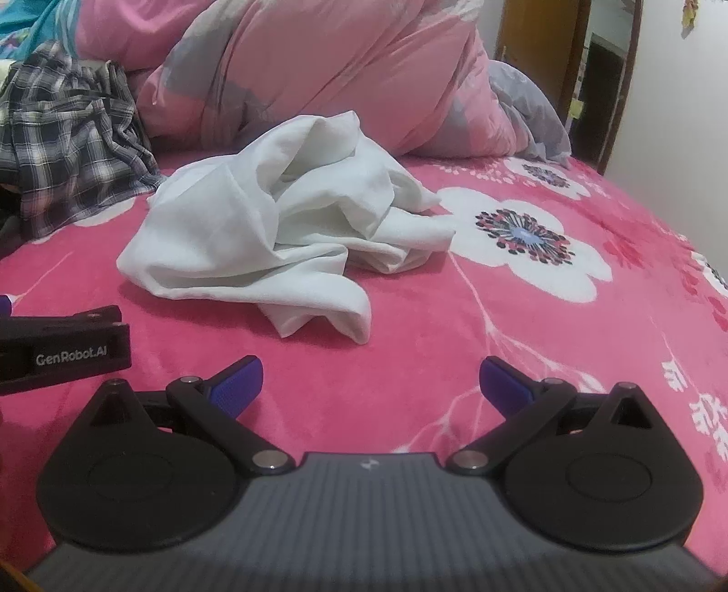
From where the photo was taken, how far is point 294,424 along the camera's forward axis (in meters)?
0.140

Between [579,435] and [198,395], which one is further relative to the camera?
[198,395]

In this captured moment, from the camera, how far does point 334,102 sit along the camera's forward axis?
39.7 cm

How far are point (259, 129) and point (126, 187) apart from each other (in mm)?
204

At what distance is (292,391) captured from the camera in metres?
0.155

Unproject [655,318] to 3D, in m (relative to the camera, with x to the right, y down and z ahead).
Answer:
(0.288, 0.026, 0.251)

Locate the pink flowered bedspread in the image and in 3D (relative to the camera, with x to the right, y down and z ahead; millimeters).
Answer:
(523, 319), at (110, 19, 225)

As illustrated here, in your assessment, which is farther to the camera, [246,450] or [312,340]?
[312,340]

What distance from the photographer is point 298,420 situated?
142 millimetres

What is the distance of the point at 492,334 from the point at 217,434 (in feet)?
0.595

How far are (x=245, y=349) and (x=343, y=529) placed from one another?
14.6cm

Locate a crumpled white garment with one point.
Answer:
(273, 237)

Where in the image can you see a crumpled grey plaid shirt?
[68,137]

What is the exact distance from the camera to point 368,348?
0.612 ft

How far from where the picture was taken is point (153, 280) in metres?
0.186

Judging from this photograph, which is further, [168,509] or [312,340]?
[312,340]

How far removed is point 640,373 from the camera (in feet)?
0.614

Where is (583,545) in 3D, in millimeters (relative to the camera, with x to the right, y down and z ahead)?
(32, 38, 32)

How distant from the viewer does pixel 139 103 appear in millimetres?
315

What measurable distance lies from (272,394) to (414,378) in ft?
0.239
